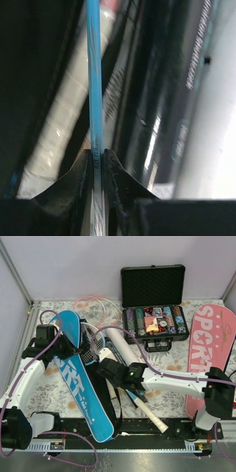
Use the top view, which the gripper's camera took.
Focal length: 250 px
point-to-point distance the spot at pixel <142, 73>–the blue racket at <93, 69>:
9.6cm
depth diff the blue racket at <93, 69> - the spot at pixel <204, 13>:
-8.0cm
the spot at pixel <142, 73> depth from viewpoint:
21.5cm
